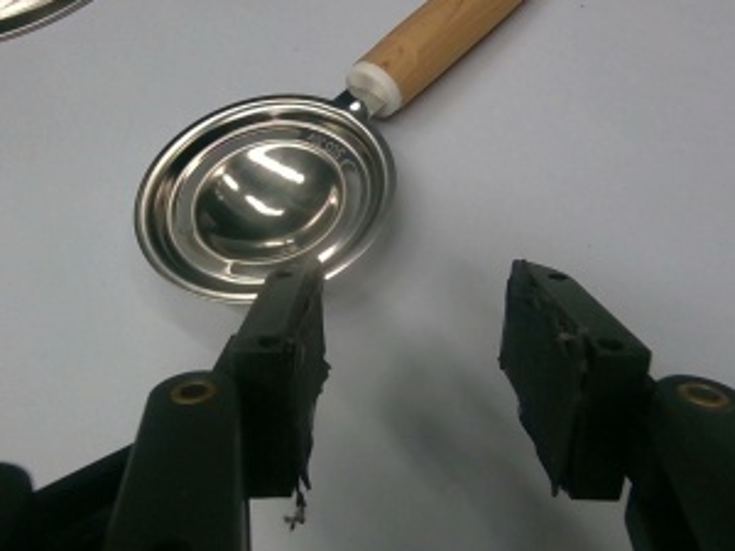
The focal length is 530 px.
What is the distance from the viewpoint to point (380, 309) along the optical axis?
144mm

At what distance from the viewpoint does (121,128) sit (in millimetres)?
184

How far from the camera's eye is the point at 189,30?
0.205m

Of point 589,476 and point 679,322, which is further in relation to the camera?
point 679,322

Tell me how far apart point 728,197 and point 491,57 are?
3.42 inches

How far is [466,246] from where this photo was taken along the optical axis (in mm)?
151

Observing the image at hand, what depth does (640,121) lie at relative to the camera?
0.548 feet

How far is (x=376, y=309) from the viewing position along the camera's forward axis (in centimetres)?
14.4

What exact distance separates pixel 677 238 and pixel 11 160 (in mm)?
213

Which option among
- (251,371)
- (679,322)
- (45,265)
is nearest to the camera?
(251,371)

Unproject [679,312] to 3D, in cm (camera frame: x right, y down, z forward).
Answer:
(8.0, 0.9, 13.7)

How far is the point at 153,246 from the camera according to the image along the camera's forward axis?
5.67 inches

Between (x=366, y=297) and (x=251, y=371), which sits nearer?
(x=251, y=371)

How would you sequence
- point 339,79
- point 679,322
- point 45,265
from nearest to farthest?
point 679,322 < point 45,265 < point 339,79

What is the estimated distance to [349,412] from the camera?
13.2 cm

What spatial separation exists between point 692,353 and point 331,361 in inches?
3.54

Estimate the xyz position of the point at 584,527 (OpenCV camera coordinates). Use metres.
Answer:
(0.047, 0.055, 0.116)

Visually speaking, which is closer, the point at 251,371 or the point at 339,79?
the point at 251,371

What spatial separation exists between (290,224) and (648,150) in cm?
11.0

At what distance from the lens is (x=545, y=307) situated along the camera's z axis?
3.33 inches

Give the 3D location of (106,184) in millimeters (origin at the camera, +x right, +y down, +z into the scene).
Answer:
(-85, -30, 173)

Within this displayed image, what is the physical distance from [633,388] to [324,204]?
98mm

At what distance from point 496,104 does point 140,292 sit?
0.126 metres
